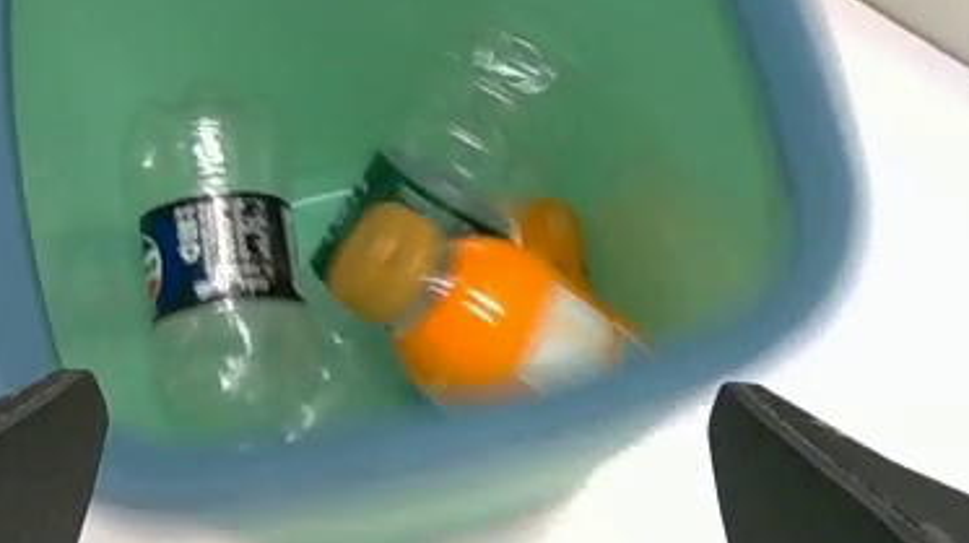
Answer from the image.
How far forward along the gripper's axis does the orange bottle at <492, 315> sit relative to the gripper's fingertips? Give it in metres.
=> about 0.162m
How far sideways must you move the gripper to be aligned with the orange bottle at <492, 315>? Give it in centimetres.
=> 2.2cm to the right
